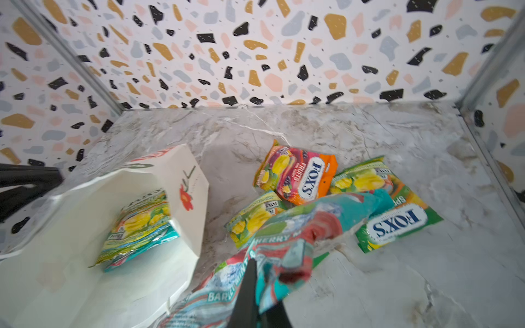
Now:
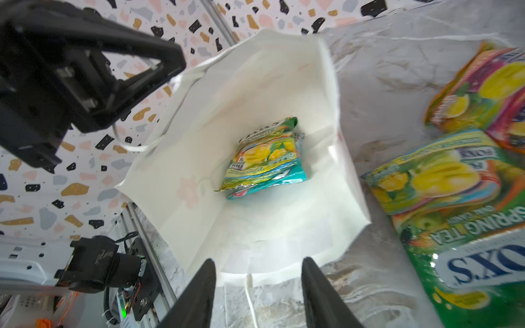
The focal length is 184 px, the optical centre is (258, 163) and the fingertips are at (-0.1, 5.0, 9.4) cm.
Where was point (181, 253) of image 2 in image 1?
out of view
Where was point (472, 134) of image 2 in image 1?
[269, 194]
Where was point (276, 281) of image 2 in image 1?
[148, 325]
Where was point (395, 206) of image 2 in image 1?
[240, 243]
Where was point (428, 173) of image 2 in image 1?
[253, 219]
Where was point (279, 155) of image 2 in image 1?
[158, 219]
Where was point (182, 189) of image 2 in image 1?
[45, 275]
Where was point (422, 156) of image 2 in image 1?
[251, 208]
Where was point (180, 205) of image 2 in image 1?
[40, 292]
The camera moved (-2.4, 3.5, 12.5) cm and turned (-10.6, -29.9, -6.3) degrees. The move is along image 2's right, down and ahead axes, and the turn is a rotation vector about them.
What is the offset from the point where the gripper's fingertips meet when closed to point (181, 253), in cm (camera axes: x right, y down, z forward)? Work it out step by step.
Same point in image 1: out of view, so can't triangulate
Depth by eye ≈ 20.4 cm
Right of the camera ≈ -8.6 cm
Down from the camera ≈ 9.4 cm
From the fingertips = (right, down, depth) - fingertips = (-8.6, 9.4, 20.4) - (-0.1, 5.0, 9.4) = (-8.5, 4.4, 11.0) cm
Between the fingers? no
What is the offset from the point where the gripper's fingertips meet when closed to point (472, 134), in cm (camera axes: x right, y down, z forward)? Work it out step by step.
Same point in image 1: (269, 194)
Lens distortion: small
Without the rotation = (269, 194) rotated by (10.6, 29.9, 6.3) degrees = (375, 169)
Disparity in x = 375 - 472 = -97 px
Pixels from centre = 375 - 258 = 117 px
Depth = (focal length * move right - pixels from centre * move ahead) / disparity = (184 * (-2.4) - 117 * 12.5) / (-97) = (-441.6 - 1462.5) / (-97) = -1904.1 / (-97) = 19.6 cm
Right of the camera ≈ 22.9 cm
Down from the camera ≈ -2.9 cm
From the fingertips = (right, down, depth) - fingertips = (22.9, -2.9, 19.6) - (-0.1, 5.0, 9.4) = (23.0, -7.9, 10.2) cm
Between the fingers? no
